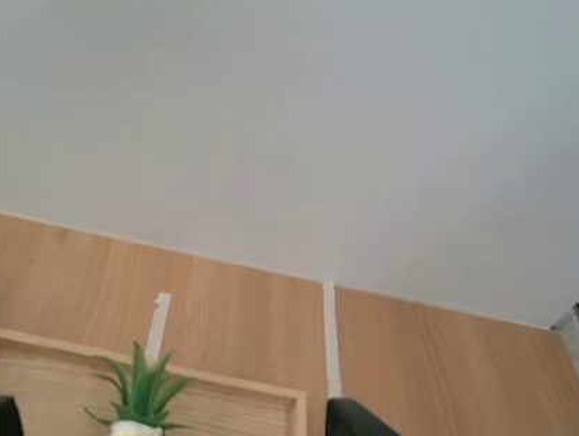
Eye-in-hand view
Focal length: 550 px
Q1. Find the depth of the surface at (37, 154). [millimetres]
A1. It's about 474 millimetres away.

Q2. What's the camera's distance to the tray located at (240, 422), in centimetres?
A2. Close to 42 centimetres.

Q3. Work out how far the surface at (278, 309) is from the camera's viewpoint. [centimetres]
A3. 53 centimetres.

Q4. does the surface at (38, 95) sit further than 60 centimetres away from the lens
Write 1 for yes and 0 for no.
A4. 0

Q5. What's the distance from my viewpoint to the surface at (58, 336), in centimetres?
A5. About 43 centimetres.

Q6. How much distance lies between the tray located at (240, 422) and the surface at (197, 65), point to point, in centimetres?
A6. My estimate is 28 centimetres.

